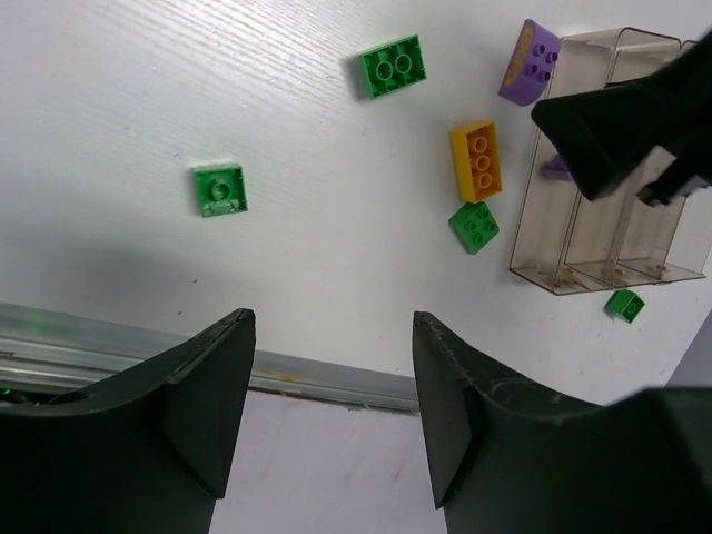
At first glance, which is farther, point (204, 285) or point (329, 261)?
point (329, 261)

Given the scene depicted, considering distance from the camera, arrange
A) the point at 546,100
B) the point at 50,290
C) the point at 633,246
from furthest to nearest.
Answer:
the point at 633,246, the point at 50,290, the point at 546,100

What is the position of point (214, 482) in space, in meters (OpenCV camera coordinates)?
(-0.033, 0.052, 0.106)

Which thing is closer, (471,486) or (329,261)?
(471,486)

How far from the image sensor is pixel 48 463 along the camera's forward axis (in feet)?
0.171

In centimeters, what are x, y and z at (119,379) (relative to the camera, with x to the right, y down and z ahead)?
(-4.5, 2.2, 8.6)

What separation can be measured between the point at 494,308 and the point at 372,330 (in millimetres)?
147

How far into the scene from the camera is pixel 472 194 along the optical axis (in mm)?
385

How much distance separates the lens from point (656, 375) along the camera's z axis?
2.185ft

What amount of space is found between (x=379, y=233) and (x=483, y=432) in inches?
12.58

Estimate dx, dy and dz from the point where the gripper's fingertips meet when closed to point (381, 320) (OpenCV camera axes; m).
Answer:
(0.037, 0.031, 0.270)

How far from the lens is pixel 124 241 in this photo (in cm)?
30.6

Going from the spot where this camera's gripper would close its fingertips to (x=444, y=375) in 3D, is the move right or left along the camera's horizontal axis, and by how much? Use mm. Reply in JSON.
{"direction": "right", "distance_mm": 27}

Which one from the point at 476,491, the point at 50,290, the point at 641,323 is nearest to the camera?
the point at 476,491

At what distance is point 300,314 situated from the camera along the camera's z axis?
15.04 inches

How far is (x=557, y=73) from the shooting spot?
401 millimetres

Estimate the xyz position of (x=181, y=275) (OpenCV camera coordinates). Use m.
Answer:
(-0.126, 0.003, 0.330)

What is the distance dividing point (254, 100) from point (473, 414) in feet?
0.942

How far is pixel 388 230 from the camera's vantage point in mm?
388

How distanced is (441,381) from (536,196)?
0.394 m

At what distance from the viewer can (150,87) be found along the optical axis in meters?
0.280

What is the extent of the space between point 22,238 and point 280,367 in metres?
0.221

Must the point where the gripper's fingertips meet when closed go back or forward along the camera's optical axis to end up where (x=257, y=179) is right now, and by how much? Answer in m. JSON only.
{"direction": "forward", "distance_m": 0.178}

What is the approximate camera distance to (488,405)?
7.1 centimetres

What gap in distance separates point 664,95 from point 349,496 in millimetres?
456

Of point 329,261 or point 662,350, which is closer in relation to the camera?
point 329,261

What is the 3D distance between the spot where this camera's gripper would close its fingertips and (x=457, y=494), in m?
0.073
